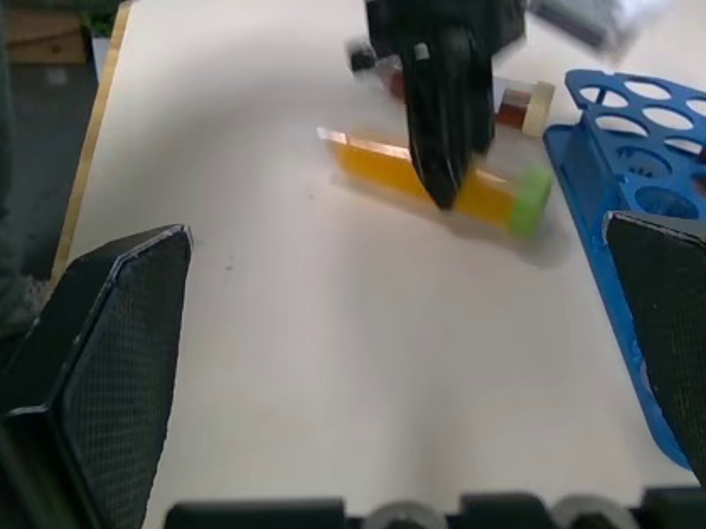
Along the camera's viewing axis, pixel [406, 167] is 335 millimeters out.
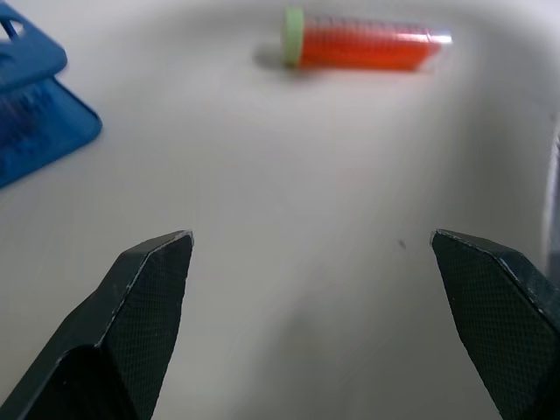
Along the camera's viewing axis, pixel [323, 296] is 132 millimeters out.
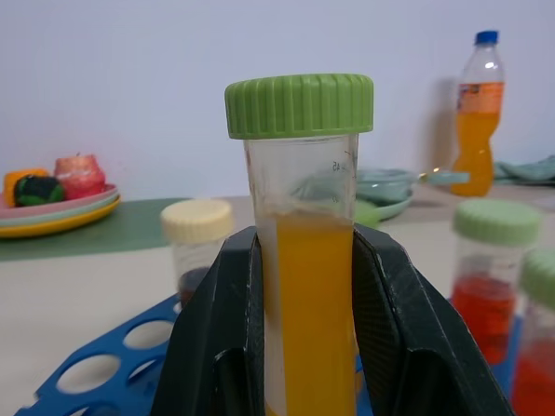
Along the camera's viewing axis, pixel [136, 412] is 152 millimeters out.
